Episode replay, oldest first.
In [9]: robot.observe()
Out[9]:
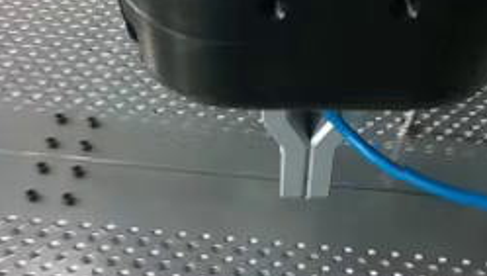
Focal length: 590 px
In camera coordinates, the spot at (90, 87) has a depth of sixty centimetres.
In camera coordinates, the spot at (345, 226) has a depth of fifty-one centimetres.
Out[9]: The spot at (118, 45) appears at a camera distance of sixty-five centimetres.
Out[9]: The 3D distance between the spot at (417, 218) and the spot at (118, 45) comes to thirty-six centimetres.
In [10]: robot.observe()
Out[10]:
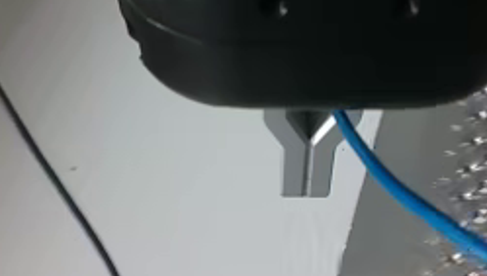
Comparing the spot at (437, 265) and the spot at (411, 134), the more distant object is the spot at (411, 134).
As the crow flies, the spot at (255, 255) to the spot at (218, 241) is three centimetres.
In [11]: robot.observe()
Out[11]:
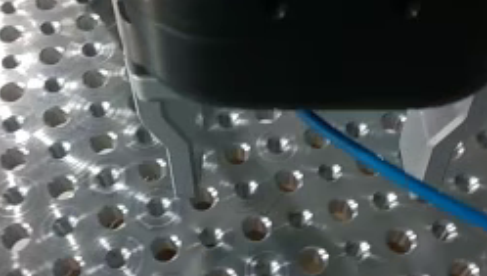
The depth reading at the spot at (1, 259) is eighteen centimetres.
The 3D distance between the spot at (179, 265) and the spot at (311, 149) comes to six centimetres.
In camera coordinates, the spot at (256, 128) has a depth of twenty centimetres.
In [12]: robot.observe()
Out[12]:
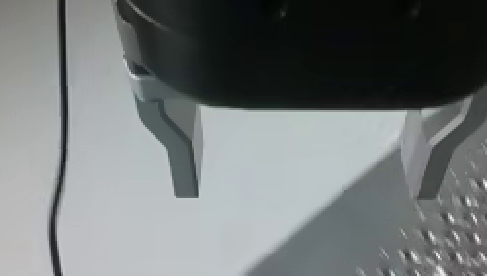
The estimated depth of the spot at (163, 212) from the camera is forty centimetres.
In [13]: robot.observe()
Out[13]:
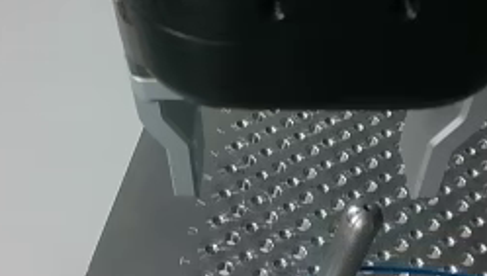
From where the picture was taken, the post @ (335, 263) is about nineteen centimetres away.
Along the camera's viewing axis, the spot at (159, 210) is thirty-five centimetres out.
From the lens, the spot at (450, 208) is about thirty-eight centimetres away.
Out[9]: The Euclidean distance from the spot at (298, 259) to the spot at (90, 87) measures twenty-seven centimetres.
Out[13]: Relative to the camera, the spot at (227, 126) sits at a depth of forty centimetres.
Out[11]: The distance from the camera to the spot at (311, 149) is twenty centimetres.
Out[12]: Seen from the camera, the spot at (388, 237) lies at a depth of thirty-eight centimetres.
